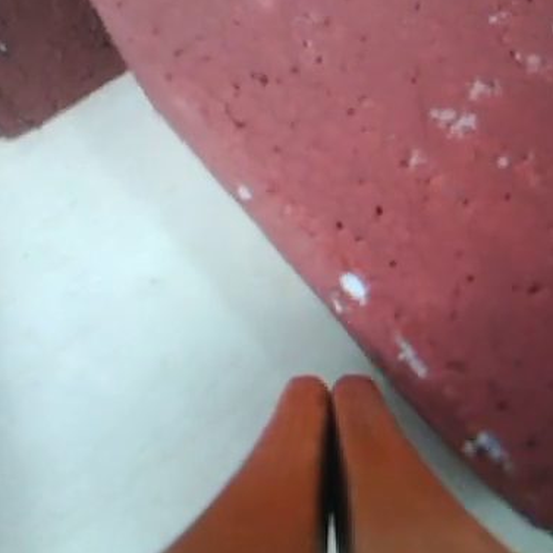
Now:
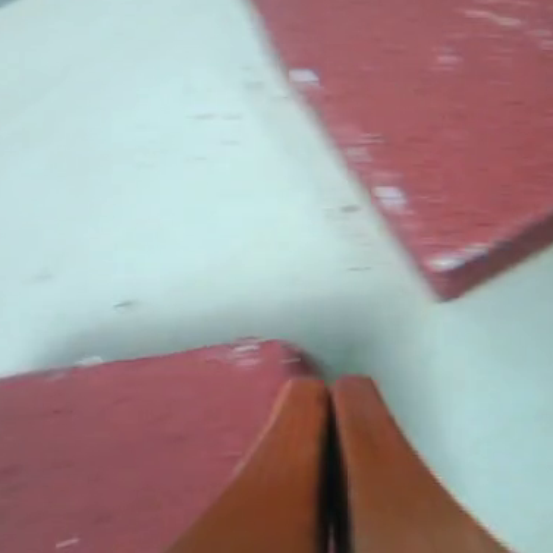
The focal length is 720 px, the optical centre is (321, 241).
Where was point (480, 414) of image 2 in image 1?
[61, 315]
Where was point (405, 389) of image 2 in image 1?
out of view
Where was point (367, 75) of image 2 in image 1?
out of view
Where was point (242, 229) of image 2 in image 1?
out of view
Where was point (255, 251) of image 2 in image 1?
out of view
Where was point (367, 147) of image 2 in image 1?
out of view
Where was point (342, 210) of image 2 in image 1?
out of view
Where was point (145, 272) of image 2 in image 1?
out of view
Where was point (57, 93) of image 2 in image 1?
out of view
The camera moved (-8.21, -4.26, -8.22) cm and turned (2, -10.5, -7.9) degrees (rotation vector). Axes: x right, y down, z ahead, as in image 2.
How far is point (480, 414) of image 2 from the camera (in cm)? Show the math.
Match in image 1: (61, 315)
Lens distortion: small
Without the rotation = (61, 315) rotated by (-2, 10.5, 7.9) degrees = (193, 310)
Shift in x = 193 − 480 = -287 px
Pixels from centre = 193 − 321 = -128 px
Depth = (focal length × move right − pixels from centre × move ahead) / shift = (720 × (-8.21) − (-128) × (-8.22)) / (-287) = (-5911.2 − 1052.16) / (-287) = -6963.36 / (-287) = 24.3 cm
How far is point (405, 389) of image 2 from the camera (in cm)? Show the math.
Match in image 1: out of view, so can't triangulate
Estimated depth ≈ 25.0 cm
